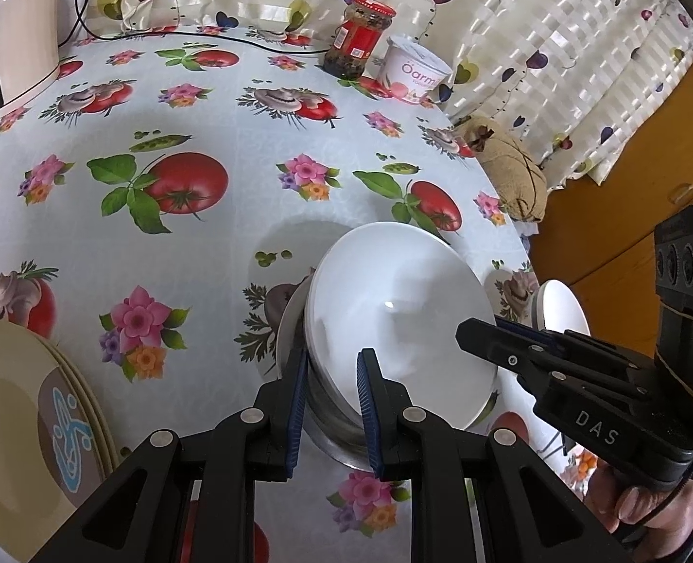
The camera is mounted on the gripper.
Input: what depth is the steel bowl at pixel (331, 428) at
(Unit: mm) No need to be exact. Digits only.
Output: 126
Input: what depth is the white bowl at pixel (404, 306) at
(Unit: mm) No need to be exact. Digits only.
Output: 174
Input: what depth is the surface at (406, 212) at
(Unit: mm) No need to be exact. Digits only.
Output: 278
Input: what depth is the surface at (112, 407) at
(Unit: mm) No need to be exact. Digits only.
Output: 118
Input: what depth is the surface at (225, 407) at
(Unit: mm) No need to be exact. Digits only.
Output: 148
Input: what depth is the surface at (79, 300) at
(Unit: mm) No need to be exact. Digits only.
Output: 131
